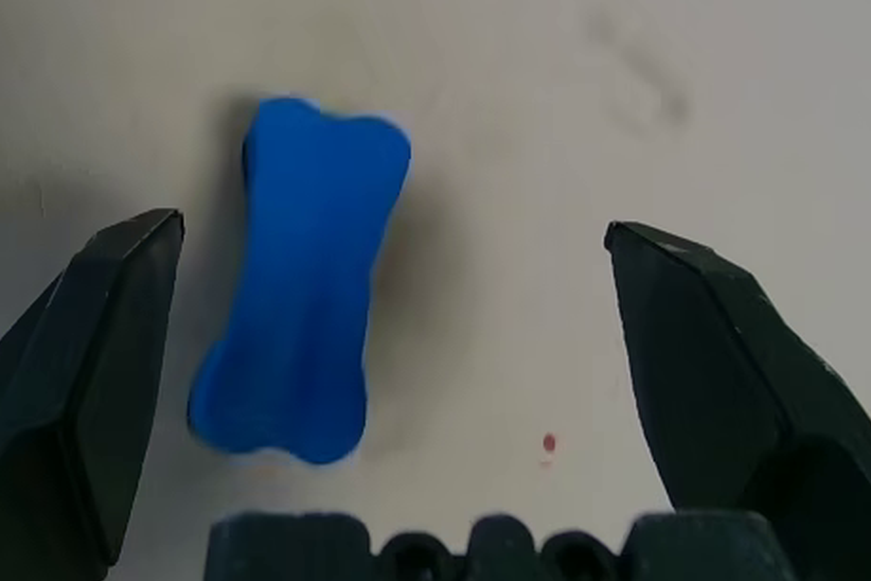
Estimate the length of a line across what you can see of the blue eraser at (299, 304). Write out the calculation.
Real size ≈ 5.5 cm
Opposite edges: (269, 446), (340, 115)
Size in pixels = √((340 − 269)² + (446 − 115)²) = 339 px
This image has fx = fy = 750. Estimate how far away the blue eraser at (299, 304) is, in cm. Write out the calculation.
Distance = focal length × real size ÷ size in pixels = 750 × 5.5 ÷ 339 = 12.2 cm
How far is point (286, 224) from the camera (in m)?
0.12
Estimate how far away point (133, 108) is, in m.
0.14
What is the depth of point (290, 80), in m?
0.15
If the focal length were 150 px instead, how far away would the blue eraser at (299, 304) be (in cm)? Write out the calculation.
Distance = focal length × real size ÷ size in pixels = 150 × 5.5 ÷ 339 = 2.4 cm
